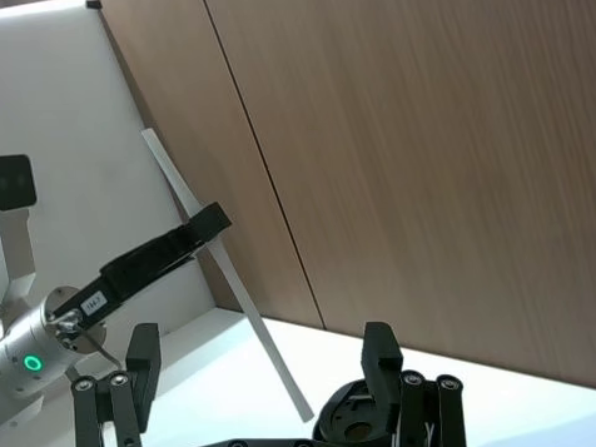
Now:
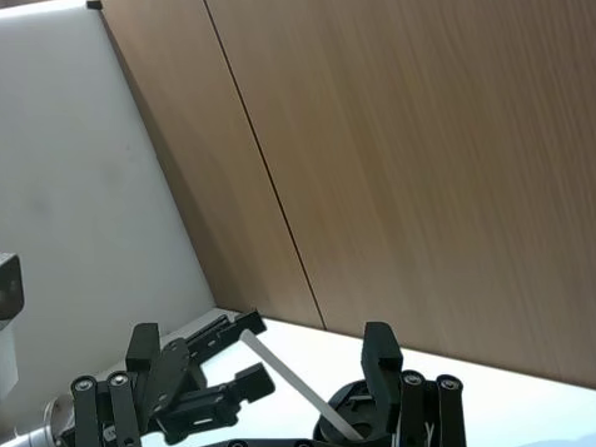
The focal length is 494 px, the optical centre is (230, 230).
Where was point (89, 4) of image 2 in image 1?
[88, 3]
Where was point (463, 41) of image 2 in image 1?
[463, 40]
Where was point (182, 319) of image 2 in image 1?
[181, 320]
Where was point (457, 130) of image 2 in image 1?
[457, 129]
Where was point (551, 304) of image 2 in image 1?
[551, 304]
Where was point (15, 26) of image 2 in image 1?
[14, 26]
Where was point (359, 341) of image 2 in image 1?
[359, 340]
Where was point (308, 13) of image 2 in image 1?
[308, 12]
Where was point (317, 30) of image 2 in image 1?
[317, 29]
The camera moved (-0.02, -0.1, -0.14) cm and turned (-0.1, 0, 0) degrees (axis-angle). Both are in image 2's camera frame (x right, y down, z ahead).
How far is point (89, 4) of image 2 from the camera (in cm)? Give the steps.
Same point in image 1: (88, 3)
Lens distortion: small
Corrected for the turn = (88, 3) rotated by (0.1, 0, 0) degrees = (88, 2)
Parallax in y = 2 - 4 = -2 px, too small to triangulate
Depth ~ 95.0 cm
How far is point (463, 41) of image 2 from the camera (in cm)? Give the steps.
Same point in image 1: (463, 40)
Lens distortion: small
Corrected for the turn = (463, 40) rotated by (0.1, 0, 0) degrees = (463, 39)
Parallax in y = 39 - 41 = -2 px, too small to triangulate
Depth ~ 41.1 cm
